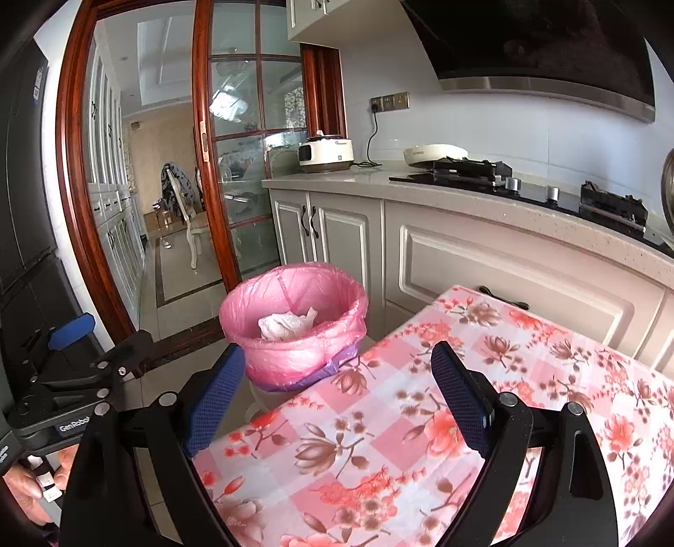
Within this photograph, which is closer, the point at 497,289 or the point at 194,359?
the point at 497,289

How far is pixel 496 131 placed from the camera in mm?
782

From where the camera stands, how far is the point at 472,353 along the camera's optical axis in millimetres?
364

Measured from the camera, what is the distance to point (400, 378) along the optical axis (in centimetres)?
34.3

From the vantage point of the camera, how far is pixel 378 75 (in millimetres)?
1076

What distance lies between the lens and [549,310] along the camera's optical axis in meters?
0.41

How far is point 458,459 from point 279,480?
20.0cm

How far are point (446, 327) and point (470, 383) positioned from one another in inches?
14.78

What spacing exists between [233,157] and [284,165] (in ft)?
1.09

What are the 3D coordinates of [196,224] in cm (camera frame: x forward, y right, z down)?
(230.4, -144.0, -54.0)

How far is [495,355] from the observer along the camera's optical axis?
349 mm

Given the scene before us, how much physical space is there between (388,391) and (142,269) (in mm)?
3256

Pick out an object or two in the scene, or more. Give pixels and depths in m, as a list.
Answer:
- white bag (286, 324): 0.411 m

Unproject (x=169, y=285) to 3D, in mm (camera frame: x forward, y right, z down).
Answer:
(2103, -1626, 67)

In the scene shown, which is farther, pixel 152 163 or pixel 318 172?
pixel 152 163

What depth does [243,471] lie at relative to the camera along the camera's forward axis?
8.83 inches

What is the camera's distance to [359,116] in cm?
131.3

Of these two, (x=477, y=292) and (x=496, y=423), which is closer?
(x=496, y=423)
